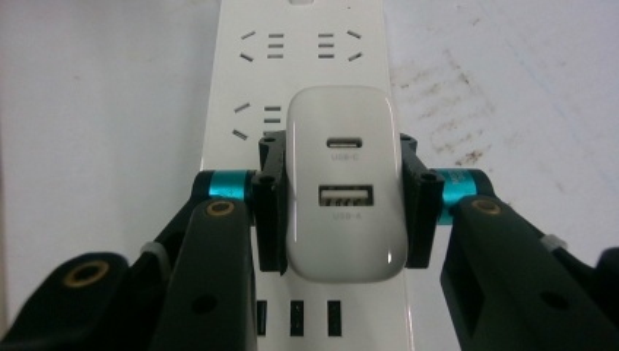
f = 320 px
In the real world, how long is the UGREEN charger? (Unit: millimetres)
The physical length of the UGREEN charger comes to roughly 60 millimeters.
Any idea how wide the UGREEN charger is? (Unit: millimetres)
A gripper closing on the UGREEN charger needs an opening of about 32 millimeters.
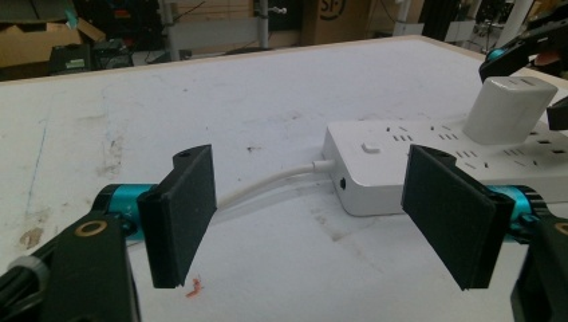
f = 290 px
Any idea how wide the white charger is? (Unit: millimetres)
A gripper closing on the white charger needs an opening of about 51 millimeters.
